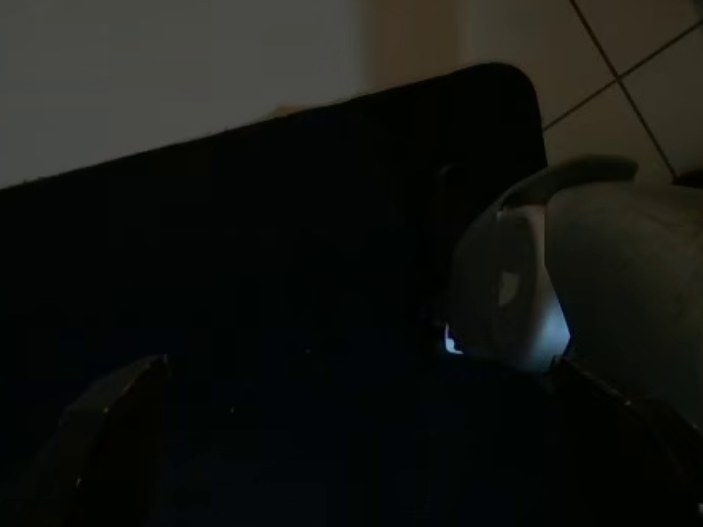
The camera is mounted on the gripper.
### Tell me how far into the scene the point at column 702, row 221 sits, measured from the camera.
Around 6.8 inches

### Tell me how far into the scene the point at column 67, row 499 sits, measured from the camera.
Around 2.5 inches

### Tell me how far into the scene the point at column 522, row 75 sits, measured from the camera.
Around 22.9 inches

